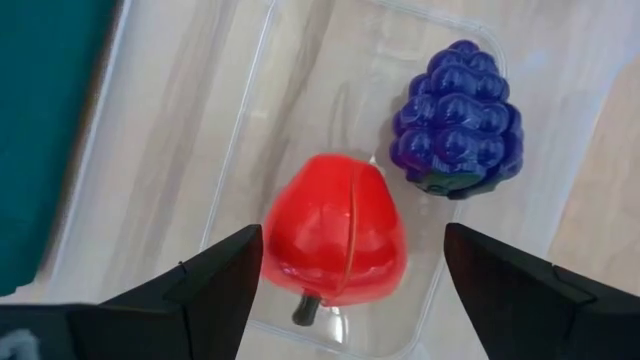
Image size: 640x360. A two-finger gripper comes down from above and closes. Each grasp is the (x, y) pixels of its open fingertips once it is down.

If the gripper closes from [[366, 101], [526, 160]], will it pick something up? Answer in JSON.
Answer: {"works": true}

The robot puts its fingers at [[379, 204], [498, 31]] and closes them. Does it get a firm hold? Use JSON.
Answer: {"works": true}

